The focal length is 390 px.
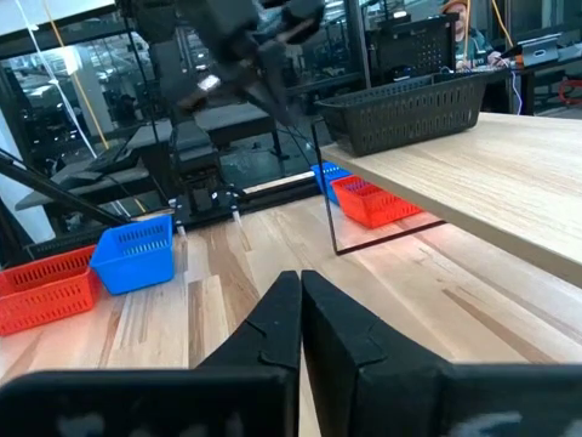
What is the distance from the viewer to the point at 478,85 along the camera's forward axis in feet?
1.356

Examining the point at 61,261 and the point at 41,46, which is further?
the point at 41,46

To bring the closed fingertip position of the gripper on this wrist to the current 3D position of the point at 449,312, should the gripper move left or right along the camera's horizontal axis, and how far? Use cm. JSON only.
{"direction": "right", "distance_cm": 14.7}

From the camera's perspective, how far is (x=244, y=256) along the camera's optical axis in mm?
581

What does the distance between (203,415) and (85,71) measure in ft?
12.305

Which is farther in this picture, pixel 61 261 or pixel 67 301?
pixel 61 261

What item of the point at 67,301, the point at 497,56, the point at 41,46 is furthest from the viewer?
the point at 41,46

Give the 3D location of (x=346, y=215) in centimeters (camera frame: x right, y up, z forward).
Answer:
(8.9, 0.5, 65.1)

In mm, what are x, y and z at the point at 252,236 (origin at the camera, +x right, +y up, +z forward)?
(-64, -29, 650)

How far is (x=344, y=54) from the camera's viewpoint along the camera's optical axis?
3578 millimetres

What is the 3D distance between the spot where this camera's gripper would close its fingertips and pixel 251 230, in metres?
0.569

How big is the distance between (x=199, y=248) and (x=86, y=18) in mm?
3273

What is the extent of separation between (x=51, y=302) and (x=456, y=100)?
53.4 centimetres

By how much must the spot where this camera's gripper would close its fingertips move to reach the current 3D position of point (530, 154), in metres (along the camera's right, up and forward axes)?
(0.176, 0.067, 0.197)

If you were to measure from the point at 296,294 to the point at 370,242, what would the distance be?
47.2 centimetres

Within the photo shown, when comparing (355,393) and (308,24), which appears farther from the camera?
(308,24)

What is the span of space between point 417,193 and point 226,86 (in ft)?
0.809

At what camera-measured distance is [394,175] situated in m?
0.331

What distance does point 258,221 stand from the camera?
70.5 centimetres

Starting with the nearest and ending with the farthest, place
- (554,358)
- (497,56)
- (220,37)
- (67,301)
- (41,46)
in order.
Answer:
(554,358) < (220,37) < (67,301) < (497,56) < (41,46)

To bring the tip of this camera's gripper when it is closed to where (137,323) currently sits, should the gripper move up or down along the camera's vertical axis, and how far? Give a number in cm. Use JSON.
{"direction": "down", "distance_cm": 10.7}

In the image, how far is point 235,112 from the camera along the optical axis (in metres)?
1.185

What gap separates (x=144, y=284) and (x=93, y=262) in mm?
74

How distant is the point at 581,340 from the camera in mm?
324

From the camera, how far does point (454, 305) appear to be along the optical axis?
0.392 metres

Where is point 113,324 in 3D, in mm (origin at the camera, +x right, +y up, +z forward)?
(-219, -131, 467)

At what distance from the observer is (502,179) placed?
276 mm
